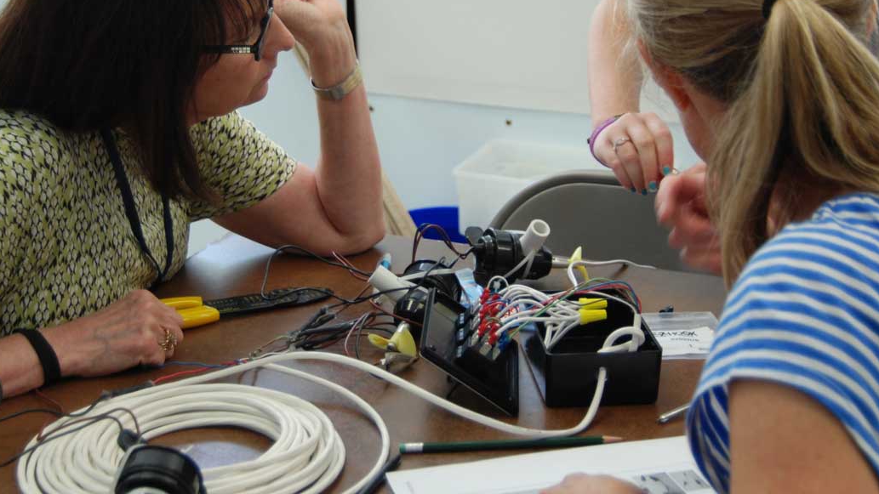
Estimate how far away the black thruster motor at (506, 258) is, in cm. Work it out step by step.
Edges: (473, 256), (553, 256)
Physical size ≈ 11.2 cm
Size in the image = 553 - 473 = 80 px
Focal length ≈ 990 px
Distance from the camera = focal length × physical size / size in the image = 990 × 11.2 / 80 = 138.6 cm
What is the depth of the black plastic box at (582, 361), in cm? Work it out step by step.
Edges: (525, 354), (662, 354)
Physical size ≈ 15.1 cm
Size in the image = 662 - 525 = 137 px
Distance from the camera = focal length × physical size / size in the image = 990 × 15.1 / 137 = 109.1 cm
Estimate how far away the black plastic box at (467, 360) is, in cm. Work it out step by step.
Edges: (429, 292), (516, 416)
Physical size ≈ 16.6 cm
Size in the image = √((516 - 429)² + (416 - 292)²) = 151 px
Distance from the camera = focal length × physical size / size in the image = 990 × 16.6 / 151 = 108.8 cm
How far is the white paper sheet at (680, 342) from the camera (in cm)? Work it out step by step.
Edges: (655, 338), (714, 332)
Physical size ≈ 7.6 cm
Size in the image = √((714 - 655)² + (338 - 332)²) = 59 px
Distance from the camera = focal length × physical size / size in the image = 990 × 7.6 / 59 = 127.5 cm
